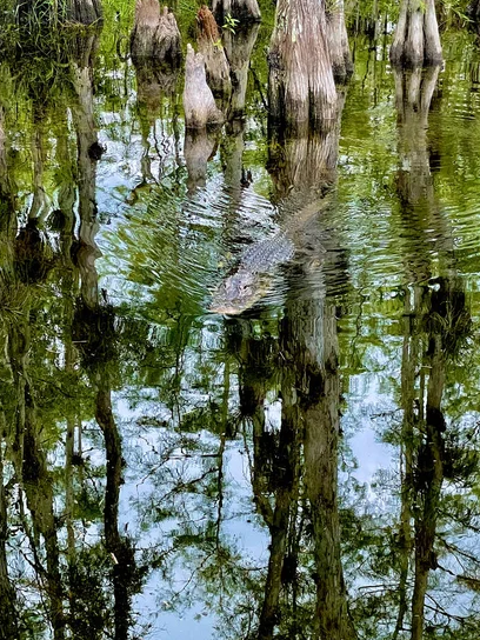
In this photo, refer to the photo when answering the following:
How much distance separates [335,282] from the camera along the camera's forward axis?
7.61m

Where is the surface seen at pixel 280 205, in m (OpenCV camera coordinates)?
(0.44, -1.26, 9.60)

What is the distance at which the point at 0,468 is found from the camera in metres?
4.81

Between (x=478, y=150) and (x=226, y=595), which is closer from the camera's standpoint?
(x=226, y=595)

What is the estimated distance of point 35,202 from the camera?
9287 mm

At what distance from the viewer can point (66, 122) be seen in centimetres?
1272

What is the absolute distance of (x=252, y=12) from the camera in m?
20.3

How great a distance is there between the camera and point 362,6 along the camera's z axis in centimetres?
2194

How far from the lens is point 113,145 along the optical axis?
11583 mm

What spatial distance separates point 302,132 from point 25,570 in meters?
8.69

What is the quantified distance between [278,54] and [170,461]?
305 inches

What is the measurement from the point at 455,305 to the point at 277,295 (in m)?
1.48

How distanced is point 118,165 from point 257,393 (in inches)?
215

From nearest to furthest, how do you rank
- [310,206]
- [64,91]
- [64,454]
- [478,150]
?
[64,454] → [310,206] → [478,150] → [64,91]

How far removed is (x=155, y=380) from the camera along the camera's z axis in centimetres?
627

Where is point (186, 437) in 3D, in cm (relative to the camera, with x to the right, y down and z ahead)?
(-34, 75, 565)

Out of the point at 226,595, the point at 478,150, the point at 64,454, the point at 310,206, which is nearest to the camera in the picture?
the point at 226,595

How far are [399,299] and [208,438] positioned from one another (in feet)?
8.00

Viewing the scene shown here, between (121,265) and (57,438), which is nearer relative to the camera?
(57,438)

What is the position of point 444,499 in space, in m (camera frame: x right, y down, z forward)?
(1.22, 1.07, 5.23)

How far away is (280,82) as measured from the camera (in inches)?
472

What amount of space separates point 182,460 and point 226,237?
3669 mm
